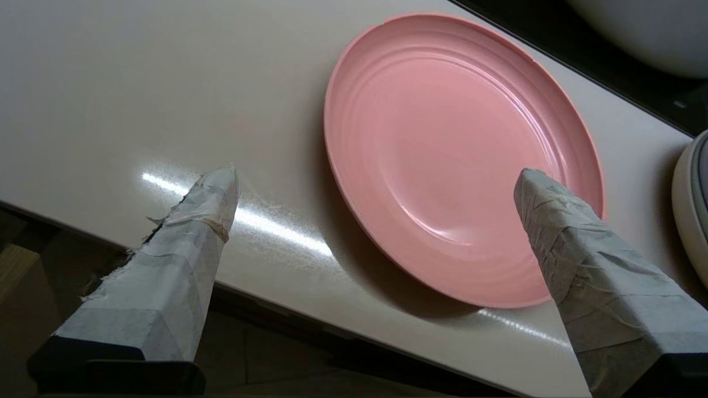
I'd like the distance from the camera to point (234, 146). 20.6 centimeters.
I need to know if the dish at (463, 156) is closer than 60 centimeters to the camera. Yes.
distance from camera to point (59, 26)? 19.5 centimeters.
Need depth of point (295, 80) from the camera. 23.5 centimeters.
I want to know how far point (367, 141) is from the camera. 23.5 centimeters.
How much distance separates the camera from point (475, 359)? 21.2 centimeters.
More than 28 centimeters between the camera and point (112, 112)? No.
